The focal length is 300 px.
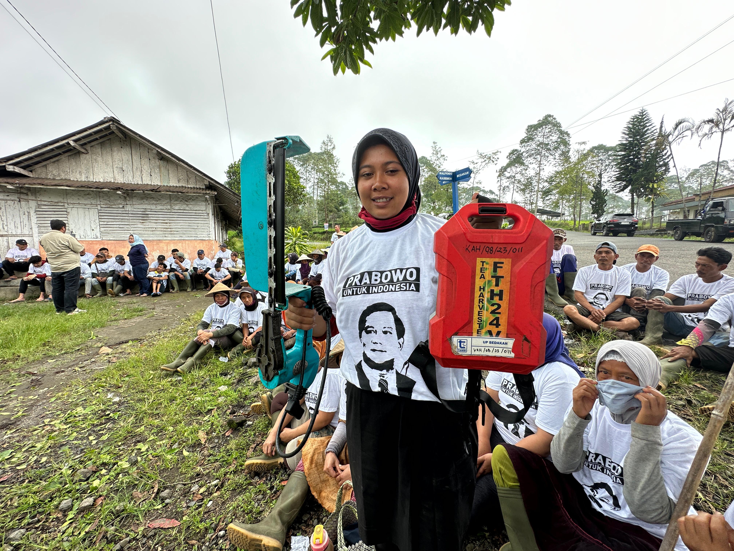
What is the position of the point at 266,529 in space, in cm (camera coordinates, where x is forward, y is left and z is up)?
(185, 61, -154)

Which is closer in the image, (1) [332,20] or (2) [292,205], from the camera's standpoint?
(1) [332,20]

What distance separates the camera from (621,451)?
1.51 metres

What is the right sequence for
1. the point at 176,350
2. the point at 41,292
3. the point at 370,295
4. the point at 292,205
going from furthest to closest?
the point at 292,205 > the point at 41,292 > the point at 176,350 > the point at 370,295

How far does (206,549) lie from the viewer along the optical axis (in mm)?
1884

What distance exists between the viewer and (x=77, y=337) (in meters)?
5.47

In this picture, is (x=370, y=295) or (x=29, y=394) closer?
(x=370, y=295)

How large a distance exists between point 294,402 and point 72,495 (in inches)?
93.7

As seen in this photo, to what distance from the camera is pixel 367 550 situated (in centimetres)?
152

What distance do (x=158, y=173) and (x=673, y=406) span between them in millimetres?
14983

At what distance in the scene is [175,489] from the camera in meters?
2.31

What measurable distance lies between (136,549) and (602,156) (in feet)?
144

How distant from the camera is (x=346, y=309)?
1084 millimetres

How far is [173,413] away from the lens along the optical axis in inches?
127

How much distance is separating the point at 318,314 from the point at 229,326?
4020mm

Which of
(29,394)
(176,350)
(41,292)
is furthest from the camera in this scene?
(41,292)

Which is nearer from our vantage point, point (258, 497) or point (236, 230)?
point (258, 497)

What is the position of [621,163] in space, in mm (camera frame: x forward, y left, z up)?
(26750, -22392, 9878)

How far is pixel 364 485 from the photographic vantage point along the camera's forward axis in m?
1.12

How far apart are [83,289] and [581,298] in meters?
13.0

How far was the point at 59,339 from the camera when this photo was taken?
5.36 meters

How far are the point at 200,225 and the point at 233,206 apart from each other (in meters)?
2.04

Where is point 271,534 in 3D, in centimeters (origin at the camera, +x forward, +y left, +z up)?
(182, 57, -155)
